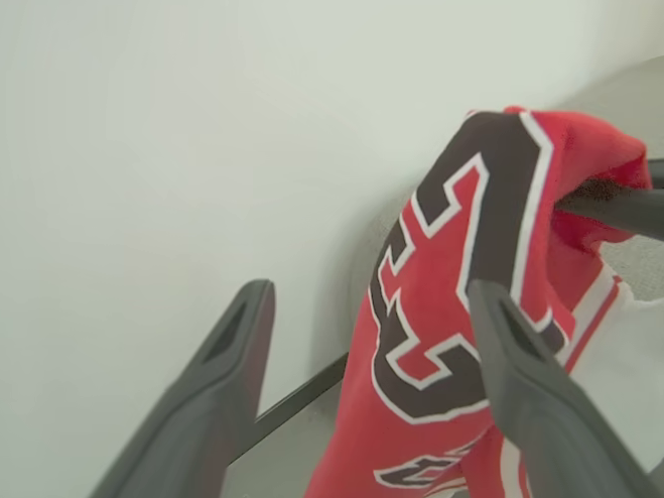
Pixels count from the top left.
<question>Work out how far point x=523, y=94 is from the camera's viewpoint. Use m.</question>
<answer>~0.852 meters</answer>
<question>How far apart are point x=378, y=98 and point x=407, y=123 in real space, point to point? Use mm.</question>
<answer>~75 millimeters</answer>
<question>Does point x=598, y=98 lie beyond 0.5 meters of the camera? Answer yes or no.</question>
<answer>yes</answer>
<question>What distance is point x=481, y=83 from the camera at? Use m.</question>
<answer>~0.756 meters</answer>
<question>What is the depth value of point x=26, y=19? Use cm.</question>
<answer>~37.4 centimeters</answer>
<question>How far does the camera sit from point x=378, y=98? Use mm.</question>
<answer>~628 millimeters</answer>
